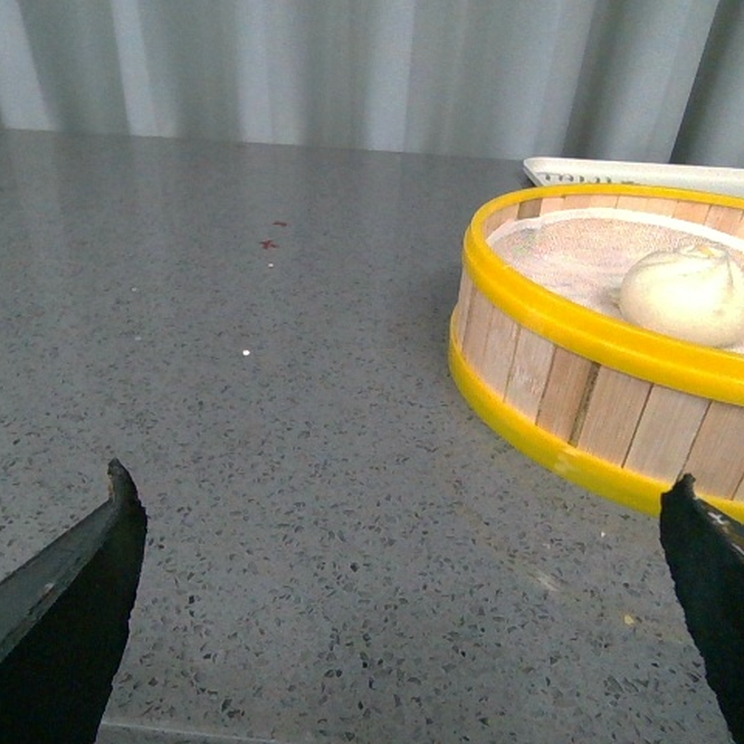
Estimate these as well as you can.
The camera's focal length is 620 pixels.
Which direction in the image, down or up, should the small rounded cream-white steamed bun at (688, 292) be moved toward the round wooden-slat steamer basket at (591, 417)?
Down.
The gripper won't move. Which way, right or left in this image, does the round wooden-slat steamer basket at (591, 417) have to travel to get in line with it?
Left.
left or right: which way must the small rounded cream-white steamed bun at (688, 292) be moved to line up with the gripper?
Left.
